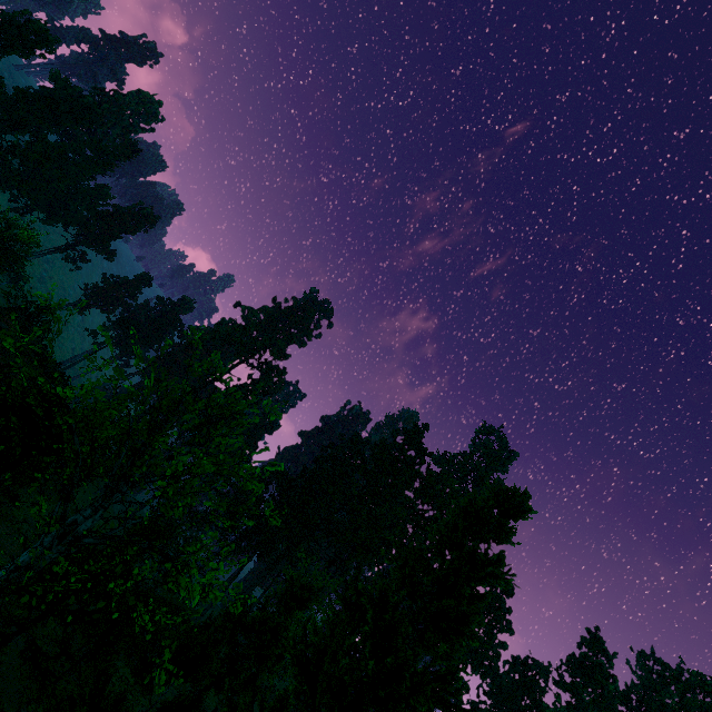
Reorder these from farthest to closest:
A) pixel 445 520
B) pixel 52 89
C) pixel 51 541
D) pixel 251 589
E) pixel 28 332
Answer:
pixel 52 89 → pixel 251 589 → pixel 28 332 → pixel 445 520 → pixel 51 541

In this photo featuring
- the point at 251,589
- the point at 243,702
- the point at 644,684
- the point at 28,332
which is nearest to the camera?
the point at 243,702

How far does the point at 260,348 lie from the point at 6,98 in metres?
59.5

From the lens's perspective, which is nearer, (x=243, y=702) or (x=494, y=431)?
(x=243, y=702)

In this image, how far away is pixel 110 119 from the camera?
70.3 m

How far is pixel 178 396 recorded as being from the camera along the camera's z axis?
617 inches

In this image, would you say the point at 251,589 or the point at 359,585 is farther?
the point at 251,589

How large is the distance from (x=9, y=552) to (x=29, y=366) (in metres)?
24.4

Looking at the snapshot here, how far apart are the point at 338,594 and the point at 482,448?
51150mm

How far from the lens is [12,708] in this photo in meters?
16.2

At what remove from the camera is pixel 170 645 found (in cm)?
941

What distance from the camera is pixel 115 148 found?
69062 mm

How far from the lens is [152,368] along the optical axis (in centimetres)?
1104

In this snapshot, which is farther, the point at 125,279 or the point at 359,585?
the point at 125,279

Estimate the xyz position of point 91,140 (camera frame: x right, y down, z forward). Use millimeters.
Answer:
(-49216, -40098, 66312)

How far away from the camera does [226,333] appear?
7075 cm

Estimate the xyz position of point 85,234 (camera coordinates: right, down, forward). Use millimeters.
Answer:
(-56404, -25365, 74125)

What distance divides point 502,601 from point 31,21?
122395 millimetres

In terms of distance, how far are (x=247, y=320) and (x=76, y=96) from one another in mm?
55592

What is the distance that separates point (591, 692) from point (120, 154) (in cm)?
11637

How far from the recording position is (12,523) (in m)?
27.4

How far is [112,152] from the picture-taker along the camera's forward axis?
2643 inches

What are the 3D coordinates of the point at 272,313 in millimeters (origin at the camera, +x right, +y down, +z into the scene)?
(-17887, -9121, 75812)
